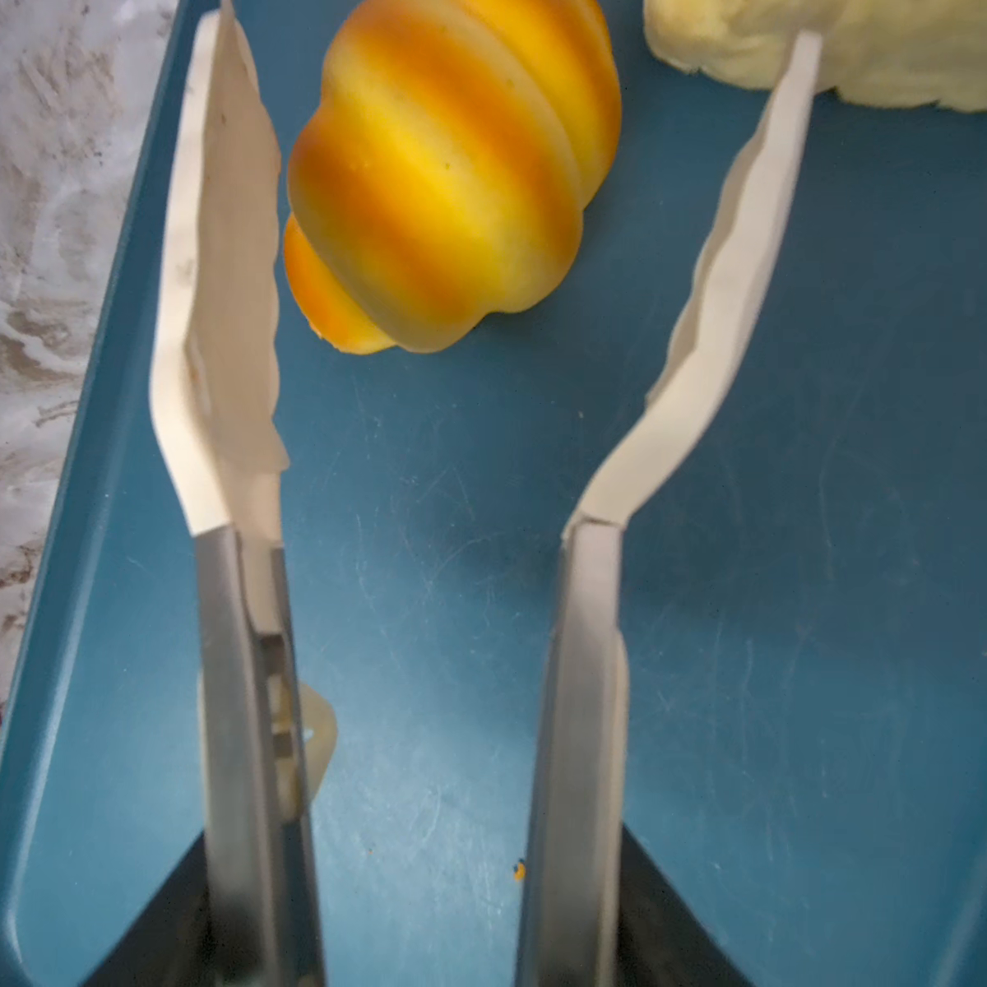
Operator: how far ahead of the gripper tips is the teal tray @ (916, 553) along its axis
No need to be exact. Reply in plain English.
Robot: The gripper's remaining advance to be level with the teal tray is 5 centimetres.
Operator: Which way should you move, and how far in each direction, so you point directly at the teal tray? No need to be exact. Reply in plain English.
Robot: Lining up the fingers on the teal tray means moving them 12 centimetres right and 1 centimetre up.
